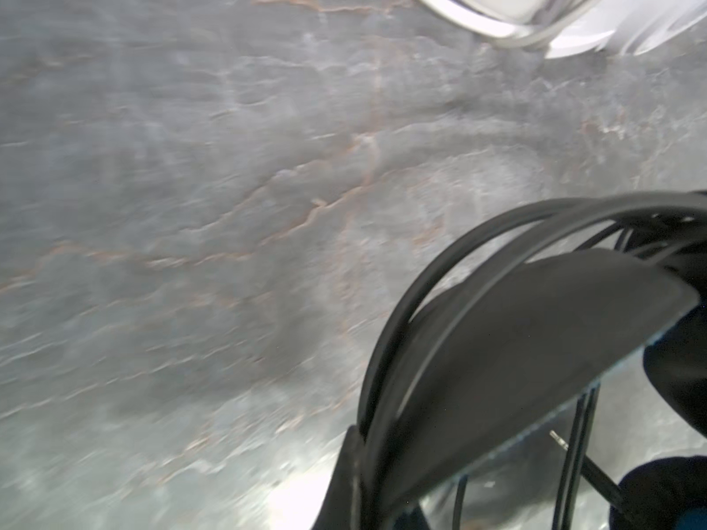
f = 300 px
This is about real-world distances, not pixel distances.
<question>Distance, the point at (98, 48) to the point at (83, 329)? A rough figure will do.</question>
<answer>Straight line: 107 millimeters.</answer>
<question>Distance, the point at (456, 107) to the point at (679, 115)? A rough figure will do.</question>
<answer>Straight line: 181 millimeters.</answer>
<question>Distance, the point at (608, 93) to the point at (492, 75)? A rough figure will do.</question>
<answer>Straight line: 89 millimeters.</answer>
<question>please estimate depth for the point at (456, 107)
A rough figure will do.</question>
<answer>It's 162 millimeters away.</answer>
